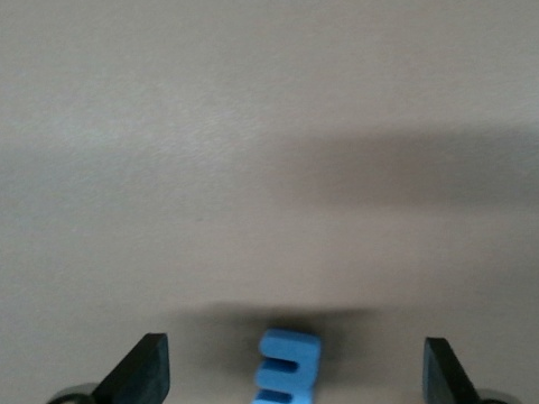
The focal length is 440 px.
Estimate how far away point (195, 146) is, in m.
0.175
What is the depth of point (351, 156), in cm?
17.4
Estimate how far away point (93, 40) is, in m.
0.172
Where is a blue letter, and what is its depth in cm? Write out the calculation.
Location: (287, 375)
Edges: (257, 372), (315, 380)
Span in pixels = √((315 − 257)² + (380 − 372)²) = 59 px
Actual span ≈ 2.4 cm
Depth = focal length × actual span ÷ span in pixels = 440 × 2.4 ÷ 59 = 17.9 cm
